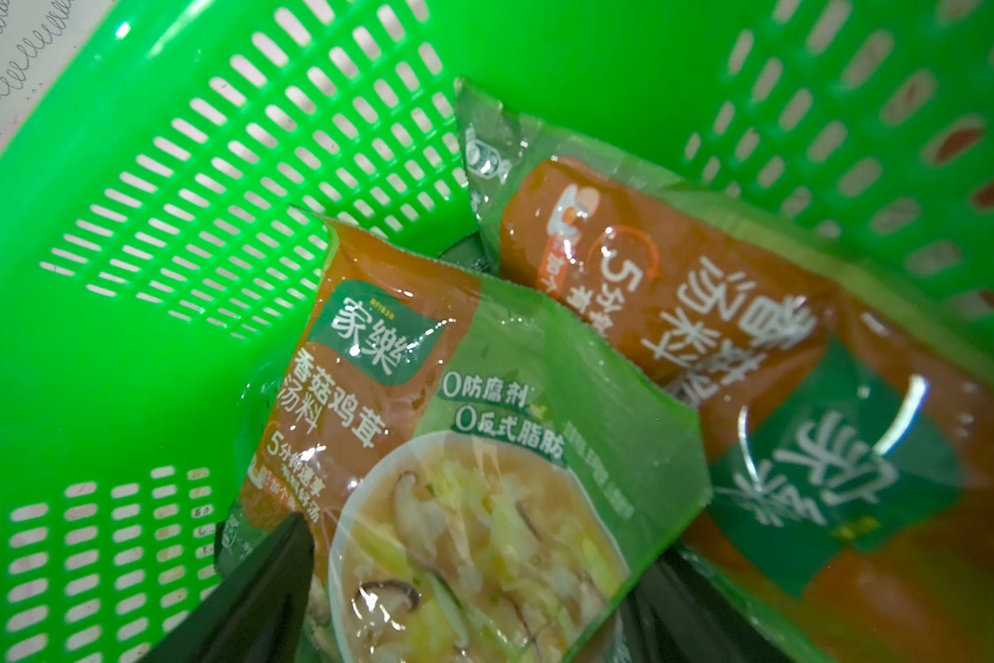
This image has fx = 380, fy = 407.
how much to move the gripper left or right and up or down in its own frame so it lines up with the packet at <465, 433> right 1 millimeter and up 24 millimeters
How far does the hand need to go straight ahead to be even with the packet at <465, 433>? ~7 millimeters
